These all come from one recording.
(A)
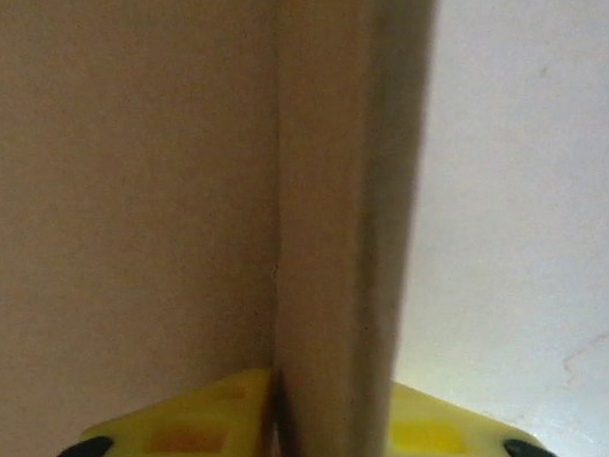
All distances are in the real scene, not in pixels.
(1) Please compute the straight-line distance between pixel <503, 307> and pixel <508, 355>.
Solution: 0.5 in.
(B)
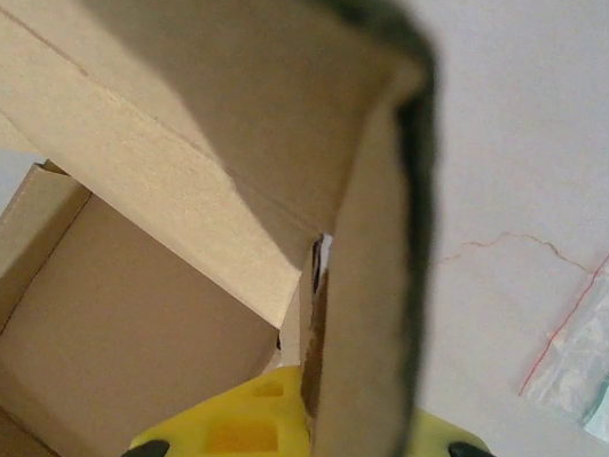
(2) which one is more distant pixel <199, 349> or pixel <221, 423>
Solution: Pixel <199, 349>.
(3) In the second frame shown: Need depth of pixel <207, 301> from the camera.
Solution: 10.3 in.
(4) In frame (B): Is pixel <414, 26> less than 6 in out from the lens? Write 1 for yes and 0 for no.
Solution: 0
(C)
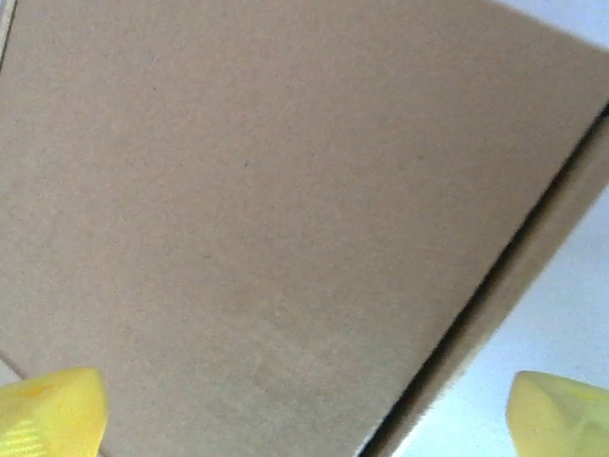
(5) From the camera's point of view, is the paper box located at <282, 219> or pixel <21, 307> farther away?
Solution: Pixel <21, 307>.
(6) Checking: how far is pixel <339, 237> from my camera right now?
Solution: 3.7 in.
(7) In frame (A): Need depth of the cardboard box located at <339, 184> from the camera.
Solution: 2.3 in.
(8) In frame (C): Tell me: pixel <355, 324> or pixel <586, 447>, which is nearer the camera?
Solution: Pixel <586, 447>.
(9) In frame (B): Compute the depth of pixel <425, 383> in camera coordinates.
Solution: 9.7 in.
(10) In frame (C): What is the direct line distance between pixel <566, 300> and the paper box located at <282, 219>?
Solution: 3.5 in.
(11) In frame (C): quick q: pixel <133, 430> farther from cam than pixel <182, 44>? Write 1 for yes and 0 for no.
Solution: 1
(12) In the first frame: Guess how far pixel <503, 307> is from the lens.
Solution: 3.5 in.
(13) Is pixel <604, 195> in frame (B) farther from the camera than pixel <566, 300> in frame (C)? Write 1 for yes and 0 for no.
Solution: 1
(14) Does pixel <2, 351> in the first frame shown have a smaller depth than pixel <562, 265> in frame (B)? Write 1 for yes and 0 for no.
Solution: 1
